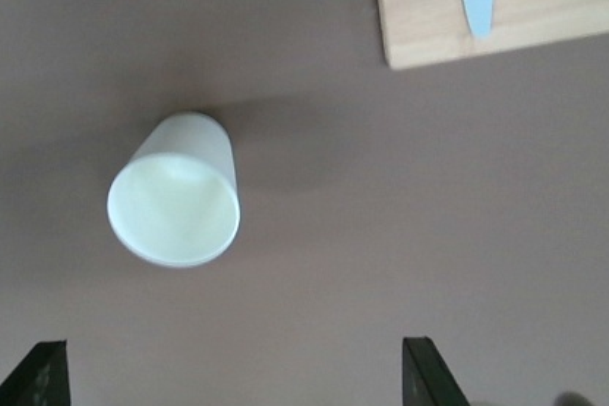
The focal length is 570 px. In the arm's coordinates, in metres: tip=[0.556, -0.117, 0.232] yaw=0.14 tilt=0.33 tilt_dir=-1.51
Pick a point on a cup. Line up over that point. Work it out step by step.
Cup: at (173, 205)
Going straight down, the gripper lands at: (261, 75)
Offset right in the image ≈ -0.060 m
Offset up in the image ≈ -0.080 m
Image right, in the arm's axes = (cos(yaw), sin(yaw)) = (cos(0.14), sin(0.14)) = (0.990, 0.140)
Image up, in the arm's axes = (-sin(yaw), cos(yaw)) = (-0.140, 0.990)
Move = offset right × image right + offset up × image up = -0.060 × (0.990, 0.140) + (-0.080) × (-0.140, 0.990) = (-0.048, -0.088) m
Goal = tip + move = (0.556, -0.117) + (-0.048, -0.088) = (0.508, -0.205) m
Length of the move = √((-0.048)² + (-0.088)²) = 0.100 m
Lined up before moving (within 0.02 m)? 0.100 ≥ 0.02, so no
